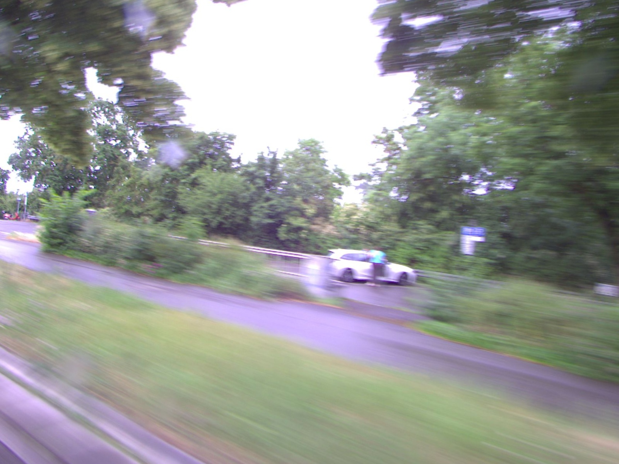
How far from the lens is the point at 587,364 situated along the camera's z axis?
17.6ft

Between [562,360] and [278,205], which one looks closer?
[562,360]

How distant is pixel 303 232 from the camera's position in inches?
960

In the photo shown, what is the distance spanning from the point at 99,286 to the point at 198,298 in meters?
1.82

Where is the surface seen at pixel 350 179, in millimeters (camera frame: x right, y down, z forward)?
(4815, -5907, 45364)

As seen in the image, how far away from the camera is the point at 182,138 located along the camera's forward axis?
8.41 meters

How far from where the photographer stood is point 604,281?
17.0 metres

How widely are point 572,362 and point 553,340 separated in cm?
42

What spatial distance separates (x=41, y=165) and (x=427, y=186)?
3718 centimetres

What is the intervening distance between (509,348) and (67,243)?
43.5 ft

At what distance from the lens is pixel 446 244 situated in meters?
20.7

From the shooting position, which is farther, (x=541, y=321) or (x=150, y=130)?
(x=150, y=130)

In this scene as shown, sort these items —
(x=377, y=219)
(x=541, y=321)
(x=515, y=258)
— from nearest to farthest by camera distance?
(x=541, y=321), (x=515, y=258), (x=377, y=219)

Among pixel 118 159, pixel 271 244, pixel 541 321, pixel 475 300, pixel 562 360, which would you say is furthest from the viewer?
pixel 118 159

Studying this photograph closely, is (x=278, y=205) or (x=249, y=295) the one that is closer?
(x=249, y=295)

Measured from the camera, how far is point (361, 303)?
1149cm

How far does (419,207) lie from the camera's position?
24.9 metres

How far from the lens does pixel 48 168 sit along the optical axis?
37.3 m

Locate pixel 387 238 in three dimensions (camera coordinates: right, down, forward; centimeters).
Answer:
(447, 39, 2223)

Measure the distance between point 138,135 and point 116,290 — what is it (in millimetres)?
3410

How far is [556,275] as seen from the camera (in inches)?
708

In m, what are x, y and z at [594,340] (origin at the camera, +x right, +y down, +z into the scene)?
(3.96, 1.45, 5.46)

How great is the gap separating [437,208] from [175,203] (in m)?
20.7
